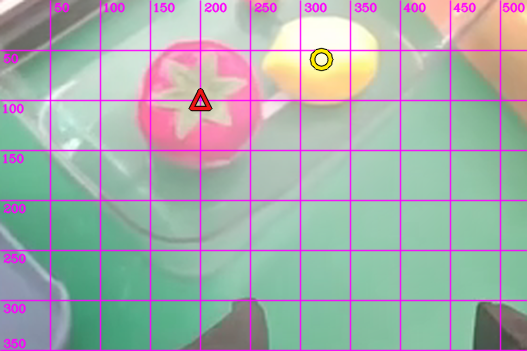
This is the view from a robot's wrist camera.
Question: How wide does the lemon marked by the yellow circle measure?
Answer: 70 mm

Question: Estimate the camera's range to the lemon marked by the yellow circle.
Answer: 351 mm

